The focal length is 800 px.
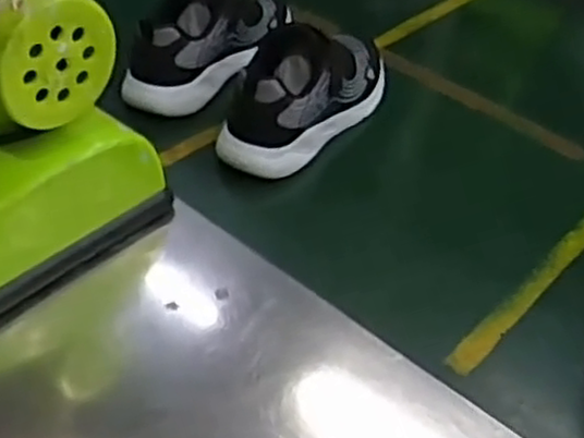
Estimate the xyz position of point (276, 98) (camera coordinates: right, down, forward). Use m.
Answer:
(-0.014, -0.108, 0.717)

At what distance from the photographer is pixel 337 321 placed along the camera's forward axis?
619 millimetres

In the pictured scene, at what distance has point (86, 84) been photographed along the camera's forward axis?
57.0 centimetres

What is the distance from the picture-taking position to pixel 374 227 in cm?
89.2

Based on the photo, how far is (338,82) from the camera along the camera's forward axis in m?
0.774

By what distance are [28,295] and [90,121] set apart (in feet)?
0.451

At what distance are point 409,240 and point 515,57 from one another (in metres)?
0.559

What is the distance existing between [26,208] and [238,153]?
23.5cm

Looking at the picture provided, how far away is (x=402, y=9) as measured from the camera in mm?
1427

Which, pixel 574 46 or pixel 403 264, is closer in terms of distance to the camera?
pixel 403 264

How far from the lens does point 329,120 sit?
800 mm

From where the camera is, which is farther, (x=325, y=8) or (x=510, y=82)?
(x=325, y=8)

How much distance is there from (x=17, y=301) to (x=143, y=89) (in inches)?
12.19

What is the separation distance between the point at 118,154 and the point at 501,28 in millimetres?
860

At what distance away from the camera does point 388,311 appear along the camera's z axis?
2.971ft

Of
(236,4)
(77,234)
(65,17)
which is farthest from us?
(236,4)

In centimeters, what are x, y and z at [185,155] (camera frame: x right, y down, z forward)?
(-10.4, -6.3, 78.5)

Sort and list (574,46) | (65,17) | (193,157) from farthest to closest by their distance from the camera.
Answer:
(574,46), (193,157), (65,17)

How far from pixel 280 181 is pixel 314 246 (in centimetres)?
17.8

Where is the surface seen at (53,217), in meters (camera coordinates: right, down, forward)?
(-0.172, -0.001, 0.579)

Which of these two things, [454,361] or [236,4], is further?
[236,4]

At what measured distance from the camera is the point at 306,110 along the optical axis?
2.461 ft

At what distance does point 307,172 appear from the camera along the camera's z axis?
79.4 cm
